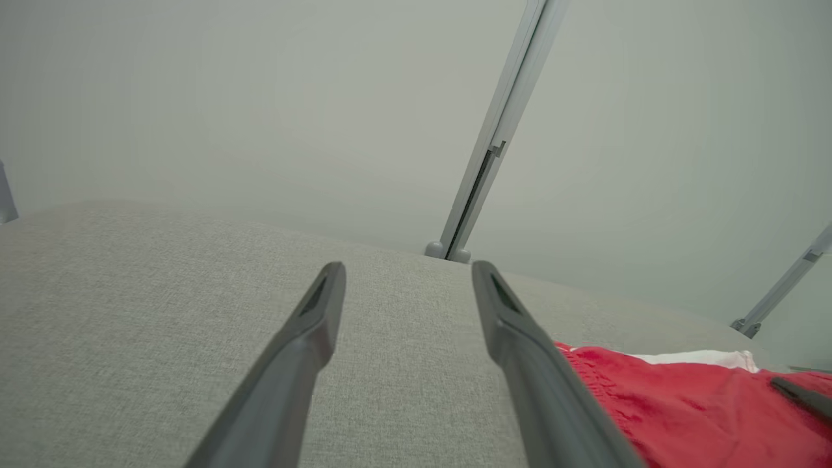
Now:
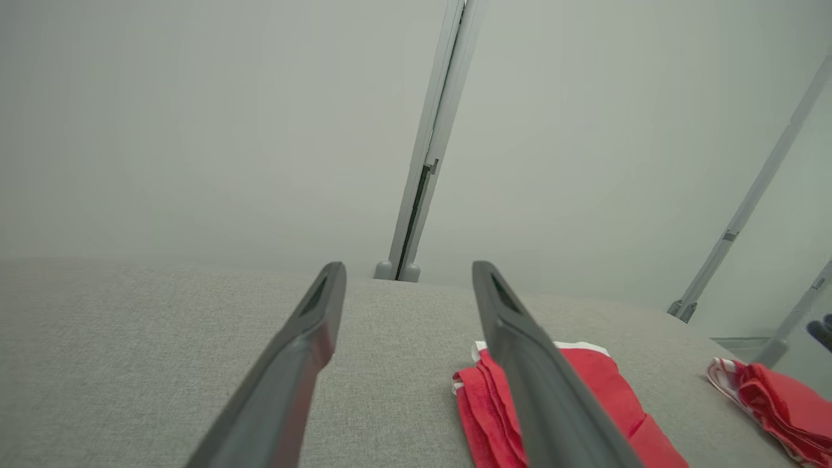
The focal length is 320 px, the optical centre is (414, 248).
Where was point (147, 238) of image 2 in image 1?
[216, 194]
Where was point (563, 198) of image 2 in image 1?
[633, 194]
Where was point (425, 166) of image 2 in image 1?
[489, 149]
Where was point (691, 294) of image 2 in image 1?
[756, 313]
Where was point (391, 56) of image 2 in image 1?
[471, 28]
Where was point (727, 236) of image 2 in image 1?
[808, 256]
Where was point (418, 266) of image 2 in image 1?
[469, 250]
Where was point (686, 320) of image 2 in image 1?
[750, 336]
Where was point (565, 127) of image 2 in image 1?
[648, 117]
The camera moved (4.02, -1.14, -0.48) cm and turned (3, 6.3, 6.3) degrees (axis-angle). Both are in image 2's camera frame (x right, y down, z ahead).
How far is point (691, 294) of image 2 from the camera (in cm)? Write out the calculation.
Same point in image 1: (756, 313)
Lens distortion: too large to triangulate
Depth: about 105.7 cm
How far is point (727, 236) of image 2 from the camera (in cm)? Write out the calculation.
Same point in image 1: (808, 256)
Lens distortion: too large to triangulate
Depth: about 97.7 cm
